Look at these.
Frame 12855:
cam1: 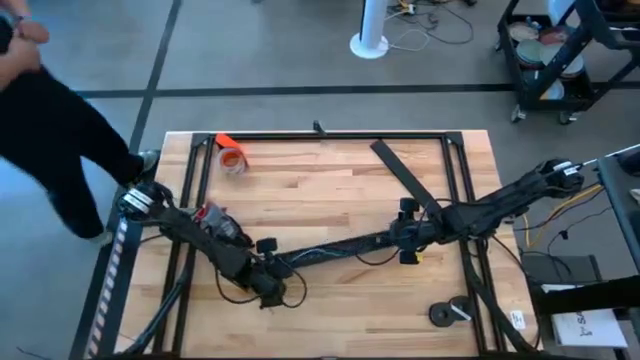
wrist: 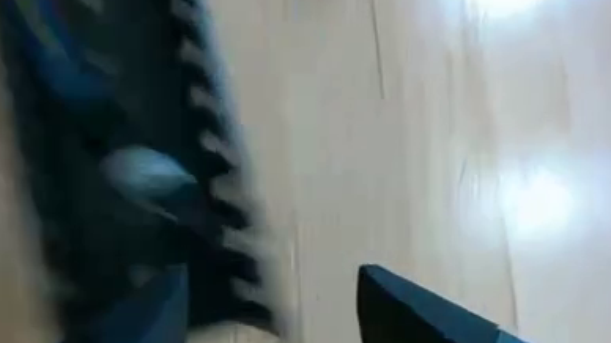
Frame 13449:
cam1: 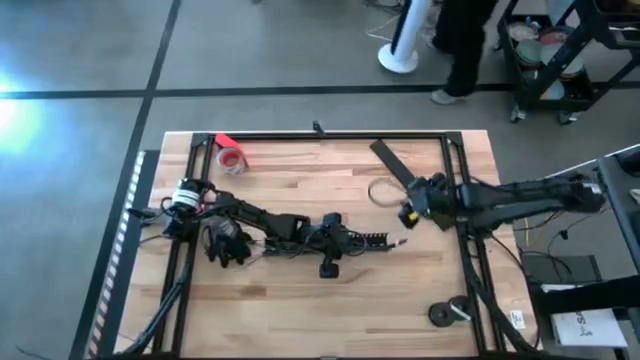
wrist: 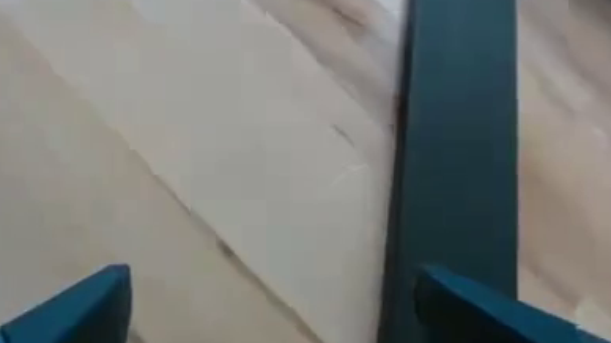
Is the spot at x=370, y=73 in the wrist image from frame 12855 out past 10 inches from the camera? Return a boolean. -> False
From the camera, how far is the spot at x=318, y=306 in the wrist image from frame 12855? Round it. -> It's 7 inches away.
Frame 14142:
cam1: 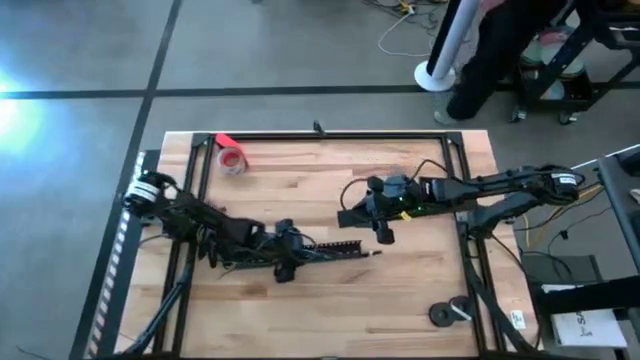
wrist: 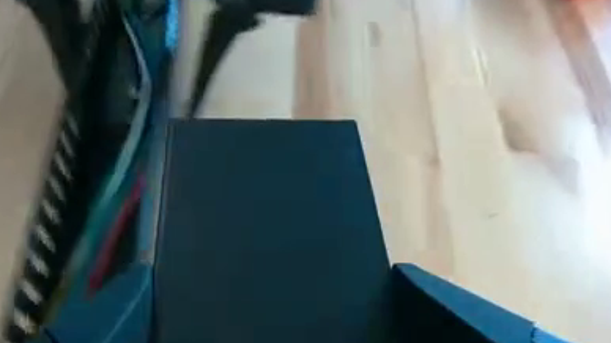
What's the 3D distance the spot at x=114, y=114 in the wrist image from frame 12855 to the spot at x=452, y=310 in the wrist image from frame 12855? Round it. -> 5 inches or so.
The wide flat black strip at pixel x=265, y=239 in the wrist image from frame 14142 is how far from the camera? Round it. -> 4 inches from the camera.
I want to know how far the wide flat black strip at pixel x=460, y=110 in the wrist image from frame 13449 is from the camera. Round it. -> The camera is 9 inches from the wide flat black strip at pixel x=460, y=110 in the wrist image from frame 13449.
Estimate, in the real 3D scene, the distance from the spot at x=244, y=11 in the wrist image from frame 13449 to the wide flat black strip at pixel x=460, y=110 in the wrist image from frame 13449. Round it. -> Estimated: 4 inches.
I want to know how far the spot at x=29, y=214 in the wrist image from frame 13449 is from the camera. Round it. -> 7 inches.
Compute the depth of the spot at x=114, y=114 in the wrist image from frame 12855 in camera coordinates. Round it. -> Around 6 inches.
